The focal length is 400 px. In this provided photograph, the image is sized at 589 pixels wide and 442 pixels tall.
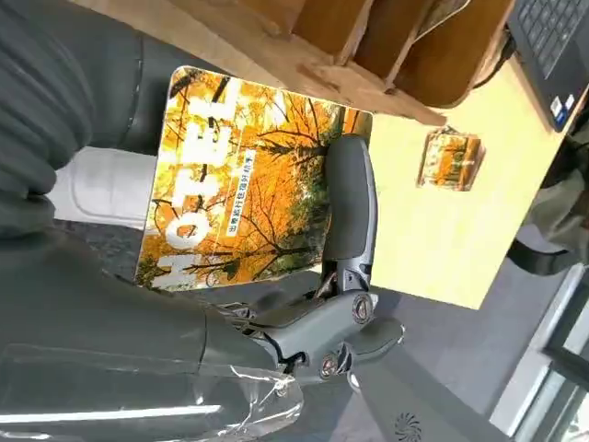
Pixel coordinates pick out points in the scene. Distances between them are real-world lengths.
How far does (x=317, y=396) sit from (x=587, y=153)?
4.562 ft

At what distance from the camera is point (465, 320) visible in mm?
2115

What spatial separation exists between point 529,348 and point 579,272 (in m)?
0.692

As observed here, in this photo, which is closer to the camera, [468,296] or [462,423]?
[468,296]

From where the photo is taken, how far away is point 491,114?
421mm

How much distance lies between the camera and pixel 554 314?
283.8 centimetres

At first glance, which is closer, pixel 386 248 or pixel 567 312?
pixel 386 248

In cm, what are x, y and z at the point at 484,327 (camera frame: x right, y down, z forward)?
(114.1, 63.9, 228.4)

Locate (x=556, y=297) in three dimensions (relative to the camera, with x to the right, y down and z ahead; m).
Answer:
(1.935, 0.570, 2.758)

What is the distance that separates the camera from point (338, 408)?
1.792 metres

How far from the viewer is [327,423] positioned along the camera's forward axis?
1787 mm

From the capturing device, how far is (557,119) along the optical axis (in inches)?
19.03

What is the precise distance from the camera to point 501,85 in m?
0.413

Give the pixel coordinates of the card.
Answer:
(235,198)

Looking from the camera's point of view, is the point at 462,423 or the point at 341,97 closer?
the point at 341,97

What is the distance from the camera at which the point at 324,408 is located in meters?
1.736

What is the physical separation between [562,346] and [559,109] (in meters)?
3.253

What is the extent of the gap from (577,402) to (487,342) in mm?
1459
